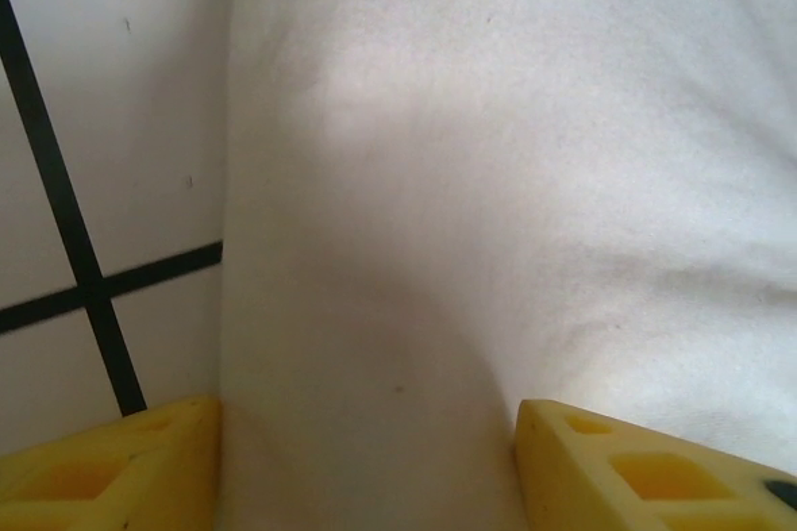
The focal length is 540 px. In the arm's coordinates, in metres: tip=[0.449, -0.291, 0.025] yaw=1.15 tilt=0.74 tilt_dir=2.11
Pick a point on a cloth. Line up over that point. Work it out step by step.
Cloth: at (513, 138)
Where the gripper would land: (362, 421)
Offset right in the picture ~ 0.032 m
Offset up in the picture ~ 0.055 m
Picture right, in the arm's axes = (cos(yaw), sin(yaw)) = (cos(1.15), sin(1.15)) = (0.408, 0.913)
Picture up, in the arm's axes = (-sin(yaw), cos(yaw)) = (-0.913, 0.408)
Move = offset right * picture right + offset up * picture up = 0.032 * (0.408, 0.913) + 0.055 * (-0.913, 0.408) = (-0.037, 0.052) m
Goal = tip + move = (0.449, -0.291) + (-0.037, 0.052) = (0.412, -0.239) m
Distance to move = sqrt((-0.037)**2 + 0.052**2) = 0.064 m
Lined up to begin with (within 0.02 m)? 0.064 >= 0.02, so no
